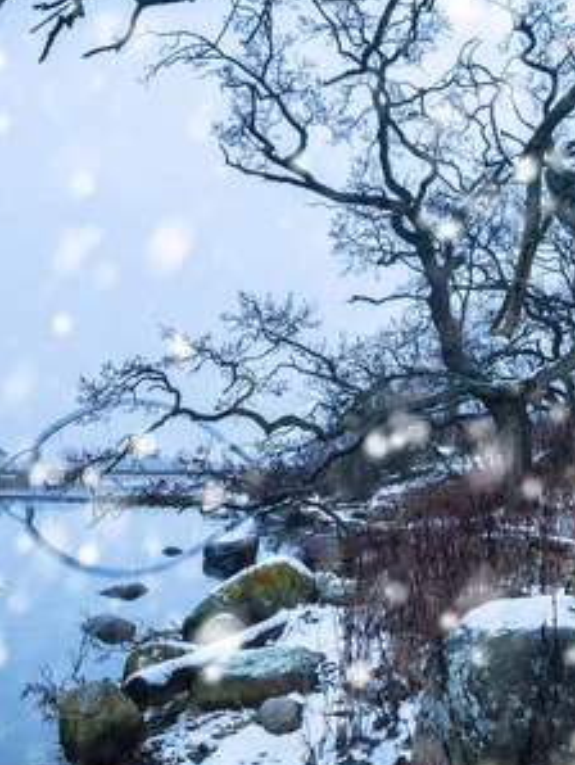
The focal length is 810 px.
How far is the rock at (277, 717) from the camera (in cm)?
580.1
